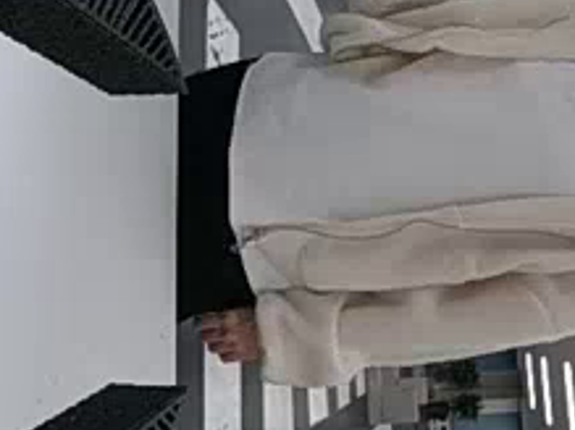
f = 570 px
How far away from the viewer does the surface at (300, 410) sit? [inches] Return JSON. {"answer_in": 149}
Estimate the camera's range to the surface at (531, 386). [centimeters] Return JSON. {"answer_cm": 1133}
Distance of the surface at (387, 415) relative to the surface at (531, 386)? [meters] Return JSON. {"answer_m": 6.59}
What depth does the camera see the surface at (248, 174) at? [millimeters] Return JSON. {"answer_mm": 726}
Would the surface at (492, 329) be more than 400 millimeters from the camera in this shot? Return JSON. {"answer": true}
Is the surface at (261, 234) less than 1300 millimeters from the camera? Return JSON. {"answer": true}
